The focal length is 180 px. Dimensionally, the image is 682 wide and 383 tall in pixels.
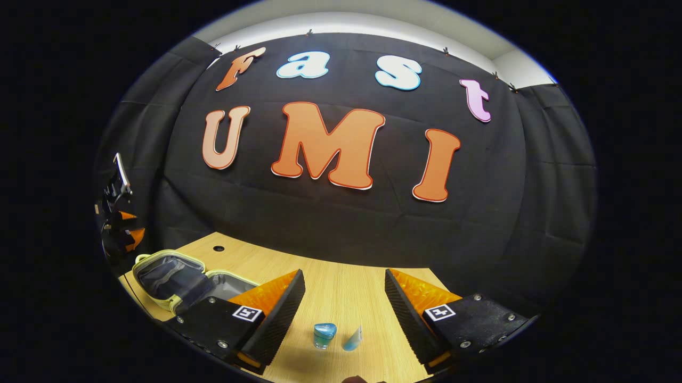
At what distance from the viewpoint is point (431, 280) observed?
0.586 meters

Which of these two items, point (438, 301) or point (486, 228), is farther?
point (486, 228)

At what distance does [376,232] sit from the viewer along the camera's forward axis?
0.625 m

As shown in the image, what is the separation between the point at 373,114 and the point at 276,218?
1.885 feet

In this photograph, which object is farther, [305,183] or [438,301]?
[305,183]

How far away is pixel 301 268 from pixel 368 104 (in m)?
0.745

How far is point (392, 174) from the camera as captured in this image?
22.36 inches

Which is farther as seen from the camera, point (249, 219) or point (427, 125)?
point (249, 219)

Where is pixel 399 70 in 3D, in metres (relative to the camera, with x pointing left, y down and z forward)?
(-0.232, -0.589, 0.495)

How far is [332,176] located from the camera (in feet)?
1.881

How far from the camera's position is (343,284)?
0.543 metres

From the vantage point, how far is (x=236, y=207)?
2.084ft

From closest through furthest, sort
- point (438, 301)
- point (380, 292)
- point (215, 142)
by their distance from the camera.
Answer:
point (438, 301) → point (380, 292) → point (215, 142)

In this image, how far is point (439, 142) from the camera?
540 millimetres

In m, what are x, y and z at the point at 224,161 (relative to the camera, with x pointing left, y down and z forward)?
(0.501, -0.164, 0.585)

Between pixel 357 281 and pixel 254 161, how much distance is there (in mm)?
649

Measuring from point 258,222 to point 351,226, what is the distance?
38.5 centimetres

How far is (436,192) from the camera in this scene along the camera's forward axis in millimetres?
574

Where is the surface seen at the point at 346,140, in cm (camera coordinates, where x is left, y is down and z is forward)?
(-1.0, -21.3, 54.7)

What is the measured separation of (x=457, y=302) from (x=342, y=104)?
0.652 meters

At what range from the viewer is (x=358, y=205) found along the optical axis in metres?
0.598

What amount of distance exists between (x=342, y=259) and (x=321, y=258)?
9.4 centimetres

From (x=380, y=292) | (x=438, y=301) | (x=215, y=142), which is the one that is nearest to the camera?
(x=438, y=301)
